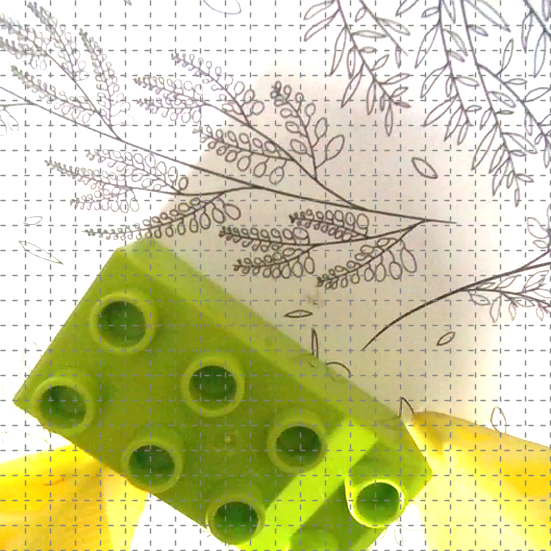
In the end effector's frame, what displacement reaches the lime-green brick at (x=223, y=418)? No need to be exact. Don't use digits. Left: one centimetre, up: two centimetres, back: two centimetres
